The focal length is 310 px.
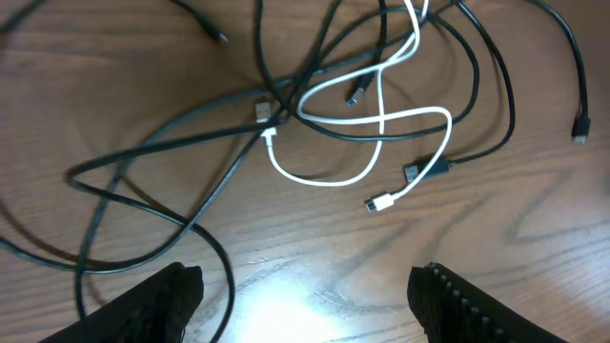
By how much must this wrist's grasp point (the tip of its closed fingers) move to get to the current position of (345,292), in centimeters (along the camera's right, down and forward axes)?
(3.3, 6.7, 16.5)

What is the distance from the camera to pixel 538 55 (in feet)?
1.062

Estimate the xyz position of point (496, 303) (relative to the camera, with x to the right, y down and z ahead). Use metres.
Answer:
(0.042, 0.029, 0.068)

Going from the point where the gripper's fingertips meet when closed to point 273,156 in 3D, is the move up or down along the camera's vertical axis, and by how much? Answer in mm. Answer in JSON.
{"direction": "up", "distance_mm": 46}

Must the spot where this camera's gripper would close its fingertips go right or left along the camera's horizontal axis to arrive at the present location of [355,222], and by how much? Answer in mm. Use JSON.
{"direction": "right", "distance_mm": 41}

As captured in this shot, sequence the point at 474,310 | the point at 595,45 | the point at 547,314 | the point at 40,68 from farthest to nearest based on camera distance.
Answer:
the point at 595,45 > the point at 547,314 > the point at 40,68 > the point at 474,310

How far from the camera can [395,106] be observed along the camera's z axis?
281 millimetres

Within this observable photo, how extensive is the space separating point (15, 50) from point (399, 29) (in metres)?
0.301

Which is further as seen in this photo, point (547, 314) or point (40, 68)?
point (547, 314)

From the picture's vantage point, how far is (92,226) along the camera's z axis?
0.217m

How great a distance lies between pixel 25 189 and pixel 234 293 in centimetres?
16.3

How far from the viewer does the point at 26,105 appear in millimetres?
213

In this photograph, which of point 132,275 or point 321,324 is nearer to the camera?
point 132,275

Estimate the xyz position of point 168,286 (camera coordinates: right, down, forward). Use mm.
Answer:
(-37, 30, 82)

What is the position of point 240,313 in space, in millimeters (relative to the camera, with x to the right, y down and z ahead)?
(-52, 110, 239)

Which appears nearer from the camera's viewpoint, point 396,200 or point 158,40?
point 158,40

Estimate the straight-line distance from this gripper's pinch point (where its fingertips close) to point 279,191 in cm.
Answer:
15.9

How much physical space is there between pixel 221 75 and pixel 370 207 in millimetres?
164

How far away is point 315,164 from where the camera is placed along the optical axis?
260mm

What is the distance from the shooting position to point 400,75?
284mm

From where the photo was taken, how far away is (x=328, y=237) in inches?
10.20

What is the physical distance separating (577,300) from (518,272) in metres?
0.081

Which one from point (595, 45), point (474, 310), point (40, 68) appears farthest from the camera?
point (595, 45)

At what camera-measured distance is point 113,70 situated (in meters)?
0.227

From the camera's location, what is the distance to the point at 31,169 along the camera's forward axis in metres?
0.211

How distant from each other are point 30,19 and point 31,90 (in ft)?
0.167

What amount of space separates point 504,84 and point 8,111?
42.0 centimetres
